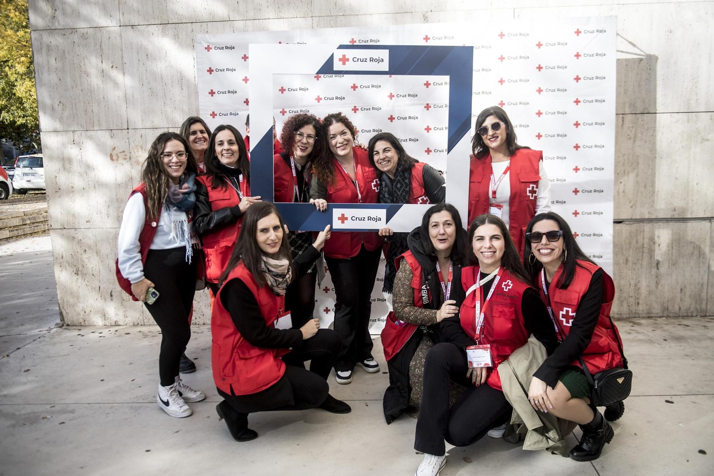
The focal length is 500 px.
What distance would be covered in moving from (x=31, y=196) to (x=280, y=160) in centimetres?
1836

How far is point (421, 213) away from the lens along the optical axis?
3.21 m

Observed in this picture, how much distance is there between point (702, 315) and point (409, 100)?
3.42 meters

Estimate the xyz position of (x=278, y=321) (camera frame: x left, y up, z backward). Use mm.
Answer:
(424, -452, -2703)

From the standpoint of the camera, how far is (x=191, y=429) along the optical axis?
112 inches

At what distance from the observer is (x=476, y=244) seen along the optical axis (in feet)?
8.61

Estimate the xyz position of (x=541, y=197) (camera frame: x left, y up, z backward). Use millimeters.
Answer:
(-1293, 285, -3488)

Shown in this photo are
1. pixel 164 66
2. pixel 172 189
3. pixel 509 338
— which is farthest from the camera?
pixel 164 66

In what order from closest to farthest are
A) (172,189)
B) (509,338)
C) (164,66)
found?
(509,338) < (172,189) < (164,66)

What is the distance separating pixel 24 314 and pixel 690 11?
6.75 meters

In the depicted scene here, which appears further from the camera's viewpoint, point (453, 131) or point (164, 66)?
point (164, 66)

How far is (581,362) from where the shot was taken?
2.39m

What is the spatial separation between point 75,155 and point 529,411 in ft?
14.3

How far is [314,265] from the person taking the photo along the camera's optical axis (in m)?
3.45

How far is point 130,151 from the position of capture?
179 inches

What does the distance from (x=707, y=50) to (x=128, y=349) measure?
545cm

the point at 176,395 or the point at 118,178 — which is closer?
the point at 176,395

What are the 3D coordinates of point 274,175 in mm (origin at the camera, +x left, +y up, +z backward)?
(545, 414, -3279)

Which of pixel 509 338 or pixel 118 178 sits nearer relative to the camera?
pixel 509 338

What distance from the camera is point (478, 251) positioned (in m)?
2.62

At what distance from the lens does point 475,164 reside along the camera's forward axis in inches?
138

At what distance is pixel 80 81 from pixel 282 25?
1897 millimetres

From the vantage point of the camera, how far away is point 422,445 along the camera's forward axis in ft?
7.61
